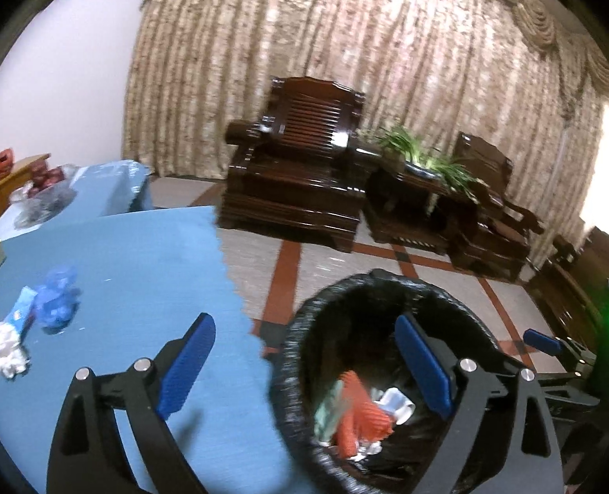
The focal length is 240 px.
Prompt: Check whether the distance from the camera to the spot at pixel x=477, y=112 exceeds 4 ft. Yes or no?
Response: yes

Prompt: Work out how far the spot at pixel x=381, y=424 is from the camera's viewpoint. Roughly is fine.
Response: It's roughly 1 ft from the lens.

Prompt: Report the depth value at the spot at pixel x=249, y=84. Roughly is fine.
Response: Around 5 ft.

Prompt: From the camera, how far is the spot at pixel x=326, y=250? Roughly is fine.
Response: It's about 5 ft away.

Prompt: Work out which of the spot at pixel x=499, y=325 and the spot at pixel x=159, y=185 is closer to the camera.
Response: The spot at pixel x=499, y=325 sits closer.

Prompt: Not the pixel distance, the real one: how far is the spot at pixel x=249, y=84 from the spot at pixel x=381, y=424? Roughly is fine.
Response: I'd say 7 ft.

